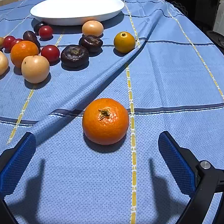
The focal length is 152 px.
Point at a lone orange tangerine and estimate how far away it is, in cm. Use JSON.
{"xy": [105, 121], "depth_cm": 12.6}
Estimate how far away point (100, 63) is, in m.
0.237
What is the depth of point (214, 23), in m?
1.162
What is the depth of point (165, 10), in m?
0.402
